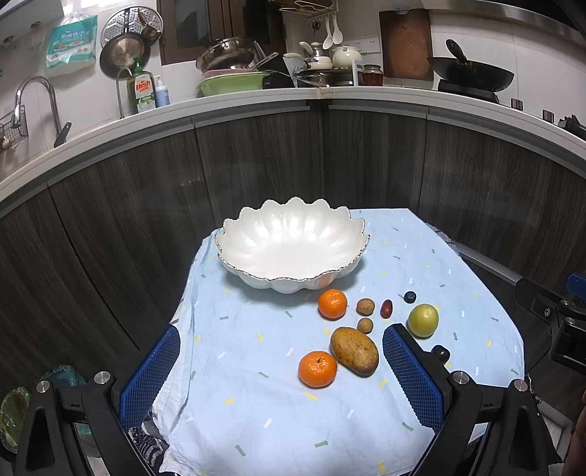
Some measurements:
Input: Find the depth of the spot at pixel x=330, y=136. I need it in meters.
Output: Roughly 0.795 meters.
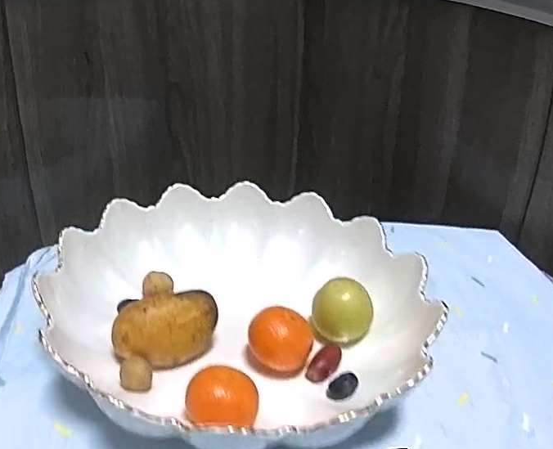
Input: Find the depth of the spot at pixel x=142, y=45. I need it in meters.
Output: Roughly 0.556 meters.
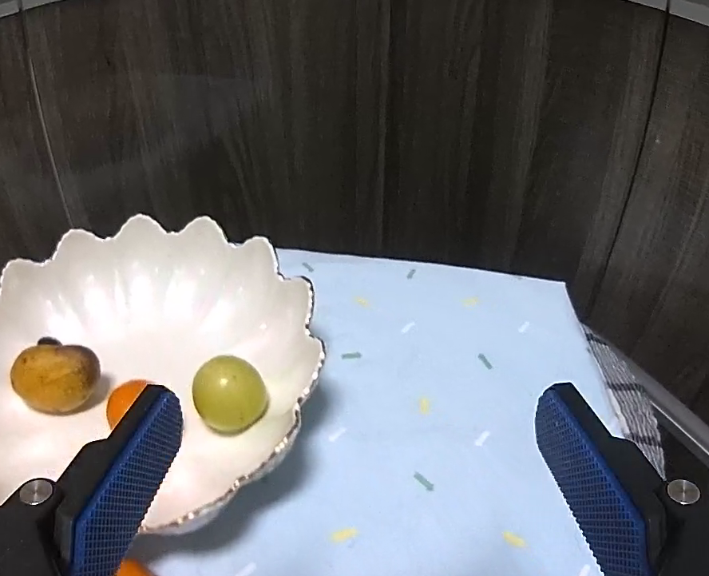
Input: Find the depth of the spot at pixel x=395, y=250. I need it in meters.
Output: Roughly 0.761 meters.
